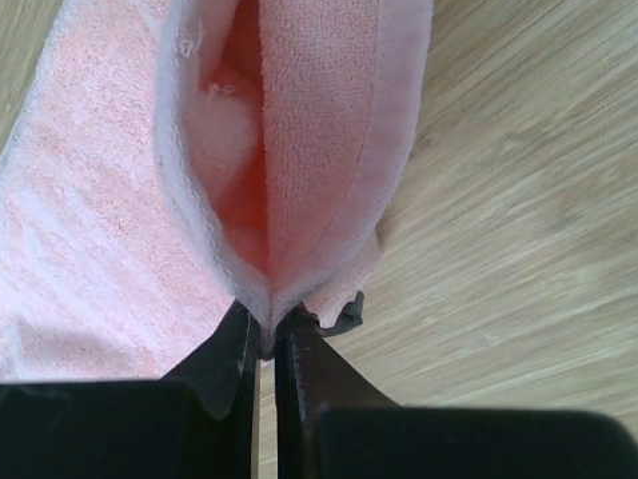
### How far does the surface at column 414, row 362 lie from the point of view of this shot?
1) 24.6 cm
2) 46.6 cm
1)

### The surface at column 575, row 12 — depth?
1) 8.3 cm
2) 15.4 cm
2)

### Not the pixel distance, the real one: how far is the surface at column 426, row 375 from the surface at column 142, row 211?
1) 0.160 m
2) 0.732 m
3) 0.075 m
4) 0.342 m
1)

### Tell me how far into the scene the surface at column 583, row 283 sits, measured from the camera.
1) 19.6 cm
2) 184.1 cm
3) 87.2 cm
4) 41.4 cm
1)

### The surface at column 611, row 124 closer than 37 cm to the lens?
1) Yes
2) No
1)

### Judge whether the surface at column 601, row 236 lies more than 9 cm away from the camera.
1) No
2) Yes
2)

